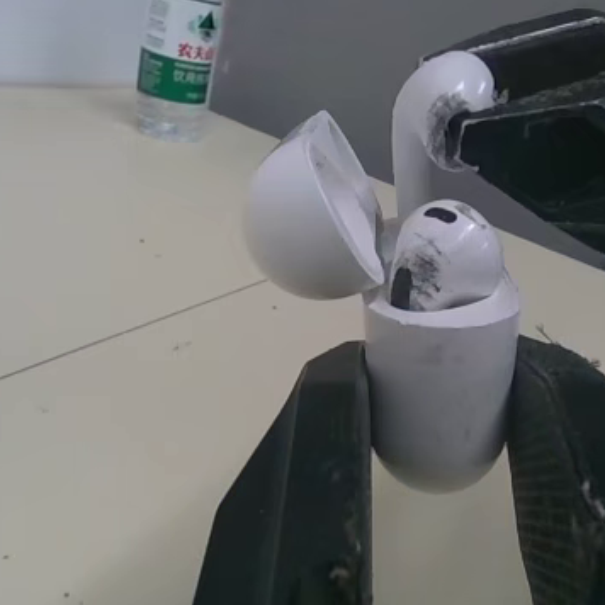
<question>How much jaw opening does the white earbud at (x=447, y=254) require? (in centimeters)</question>
<answer>It measures about 1.3 centimeters.</answer>
<question>depth from camera for the white earbud at (x=447, y=254)
(in centimeters)</question>
<answer>Roughly 7.8 centimeters.</answer>
